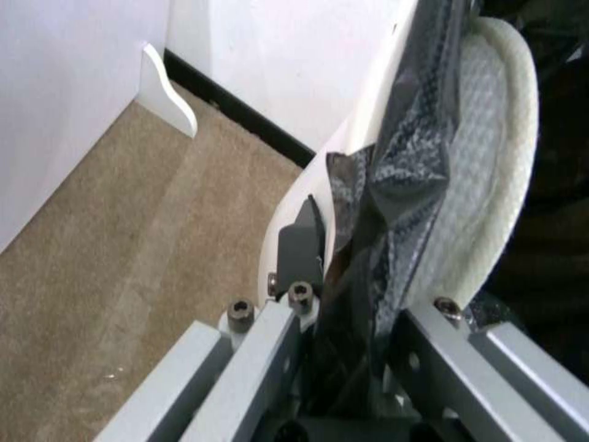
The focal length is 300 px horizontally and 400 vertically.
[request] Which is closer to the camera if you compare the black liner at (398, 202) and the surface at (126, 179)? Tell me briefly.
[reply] I'd say the black liner at (398, 202).
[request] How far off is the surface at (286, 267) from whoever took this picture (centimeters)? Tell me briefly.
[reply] That's 11.0 cm.
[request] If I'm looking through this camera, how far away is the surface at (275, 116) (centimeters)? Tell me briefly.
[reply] It's about 75.6 cm away.
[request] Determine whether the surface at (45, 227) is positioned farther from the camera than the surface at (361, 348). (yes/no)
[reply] Yes
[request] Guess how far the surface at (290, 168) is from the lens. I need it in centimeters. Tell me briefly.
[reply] Maybe 79.5 cm.
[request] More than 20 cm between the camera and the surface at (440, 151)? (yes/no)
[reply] No
